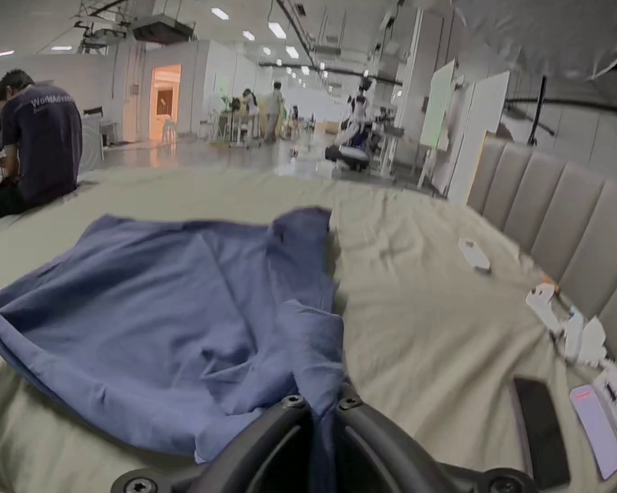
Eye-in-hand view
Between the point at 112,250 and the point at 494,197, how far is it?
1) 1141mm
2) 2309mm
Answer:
1
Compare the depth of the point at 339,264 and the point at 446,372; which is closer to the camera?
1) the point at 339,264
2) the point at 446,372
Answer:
2
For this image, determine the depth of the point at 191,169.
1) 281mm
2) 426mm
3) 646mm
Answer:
3
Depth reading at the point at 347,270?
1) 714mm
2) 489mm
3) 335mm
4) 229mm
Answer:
3
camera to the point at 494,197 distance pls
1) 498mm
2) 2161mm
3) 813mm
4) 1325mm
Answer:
3
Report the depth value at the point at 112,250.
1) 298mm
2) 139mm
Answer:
1
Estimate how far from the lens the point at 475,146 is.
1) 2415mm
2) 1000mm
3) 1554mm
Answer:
1
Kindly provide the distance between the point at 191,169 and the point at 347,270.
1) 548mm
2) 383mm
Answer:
1
